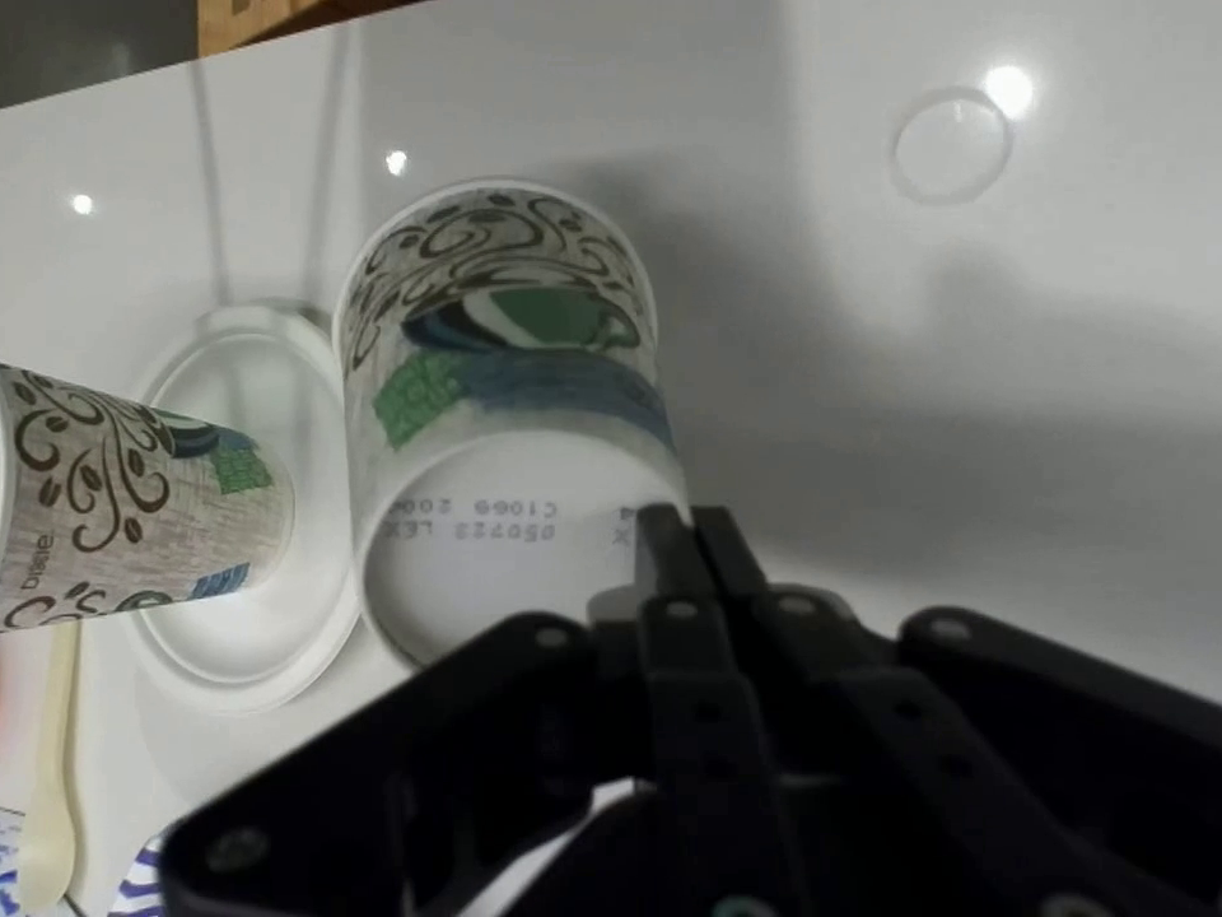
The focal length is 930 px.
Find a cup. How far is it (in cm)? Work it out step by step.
Pixel: (59, 504)
Edges: (38, 373), (87, 617)
Size in the image = √((87 − 38)² + (617 − 373)²) = 249 px
True size ≈ 7.5 cm
Distance from the camera = focal length × true size / size in the image = 930 × 7.5 / 249 = 28.0 cm
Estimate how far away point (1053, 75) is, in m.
0.220
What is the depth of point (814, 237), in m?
0.248
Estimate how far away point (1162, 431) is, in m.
0.205
